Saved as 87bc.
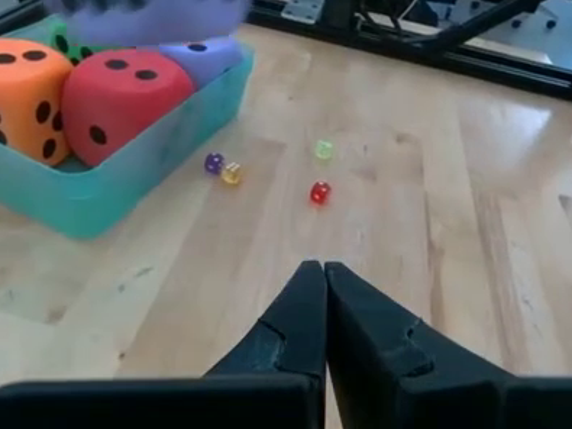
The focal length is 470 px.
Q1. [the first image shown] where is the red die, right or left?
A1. left

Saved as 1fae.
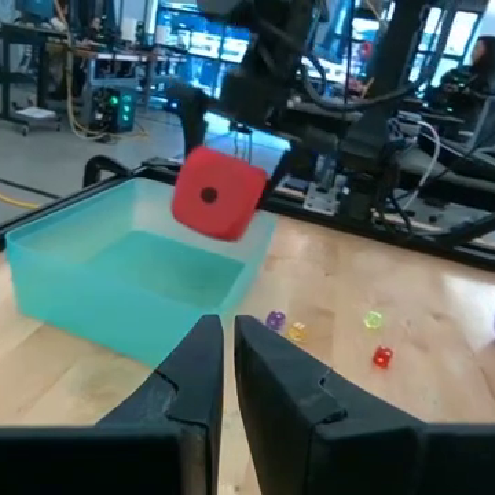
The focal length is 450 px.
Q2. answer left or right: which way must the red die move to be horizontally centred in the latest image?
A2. left

